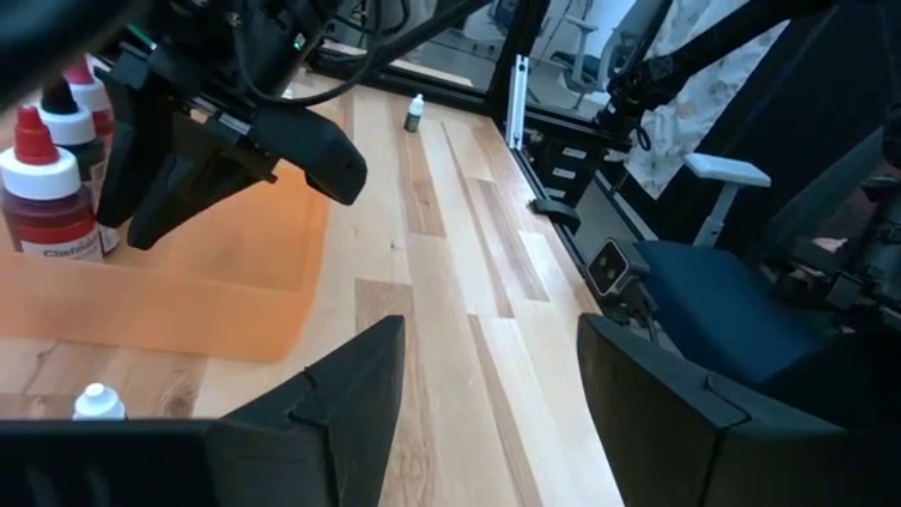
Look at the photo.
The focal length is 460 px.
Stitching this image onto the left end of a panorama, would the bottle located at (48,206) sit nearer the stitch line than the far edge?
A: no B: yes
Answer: A
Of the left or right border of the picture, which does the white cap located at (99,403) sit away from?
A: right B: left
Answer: A
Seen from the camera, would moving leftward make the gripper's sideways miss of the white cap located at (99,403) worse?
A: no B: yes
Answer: A
